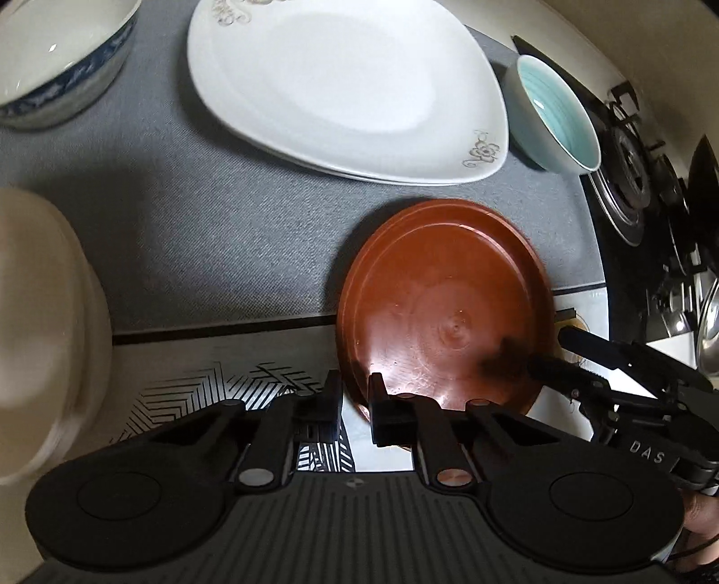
The distance between the lens and the brown plate at (443, 309) is 18.2 cm.
Between point (95, 436) and point (186, 86), the one lying at greater depth is point (186, 86).
Point (590, 124) appears at a camera distance of 25.2 cm.
The image puts point (542, 448) at a depth of 6.6 cm.
The front-to-back separation from point (272, 20) back to point (613, 168) is 15.5 cm.
Going straight from the brown plate at (443, 309) to point (542, 448) covers 12.0 cm.
The z-distance from the camera to point (290, 99) is 15.8 cm.
Point (95, 436) and point (272, 20) are 25.7 cm apart.
